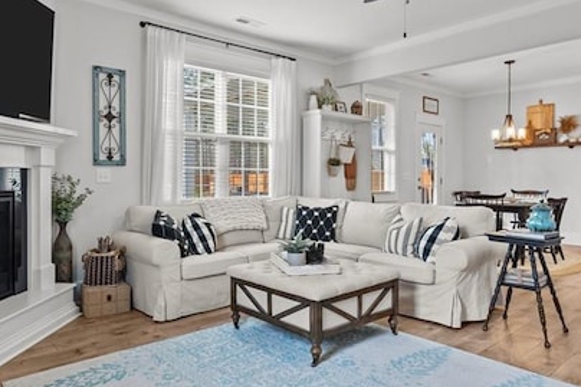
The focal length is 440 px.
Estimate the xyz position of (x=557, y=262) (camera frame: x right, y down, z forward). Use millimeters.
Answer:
(3358, 872, 5975)

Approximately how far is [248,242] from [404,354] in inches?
80.6

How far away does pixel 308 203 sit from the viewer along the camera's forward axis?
4.88m

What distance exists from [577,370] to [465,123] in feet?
22.2

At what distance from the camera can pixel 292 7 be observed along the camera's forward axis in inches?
164

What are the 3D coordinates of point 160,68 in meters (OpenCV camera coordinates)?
(-1.25, -1.20, 4.15)

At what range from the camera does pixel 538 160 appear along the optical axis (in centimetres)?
803

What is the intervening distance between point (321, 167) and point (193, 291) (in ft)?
8.56

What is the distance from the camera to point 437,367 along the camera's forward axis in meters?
2.63

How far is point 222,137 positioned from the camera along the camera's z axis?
4826mm

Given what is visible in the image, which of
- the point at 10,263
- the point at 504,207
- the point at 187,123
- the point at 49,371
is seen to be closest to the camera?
the point at 49,371

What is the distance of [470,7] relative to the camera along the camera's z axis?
13.9ft

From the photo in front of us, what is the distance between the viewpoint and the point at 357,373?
2.51m

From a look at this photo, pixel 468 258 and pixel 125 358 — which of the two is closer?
pixel 125 358

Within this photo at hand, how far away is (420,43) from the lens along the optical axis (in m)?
5.07

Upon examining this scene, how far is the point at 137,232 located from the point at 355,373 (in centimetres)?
227

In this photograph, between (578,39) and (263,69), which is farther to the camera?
(263,69)

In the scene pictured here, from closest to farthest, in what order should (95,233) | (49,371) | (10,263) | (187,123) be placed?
(49,371) < (10,263) < (95,233) < (187,123)

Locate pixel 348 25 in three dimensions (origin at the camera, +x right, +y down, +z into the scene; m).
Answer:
(0.59, -1.75, 4.68)

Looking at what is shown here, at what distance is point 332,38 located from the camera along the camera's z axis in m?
5.12

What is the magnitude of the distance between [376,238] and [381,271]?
123cm

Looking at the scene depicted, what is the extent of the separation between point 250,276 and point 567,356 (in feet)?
6.57

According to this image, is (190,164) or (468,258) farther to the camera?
(190,164)
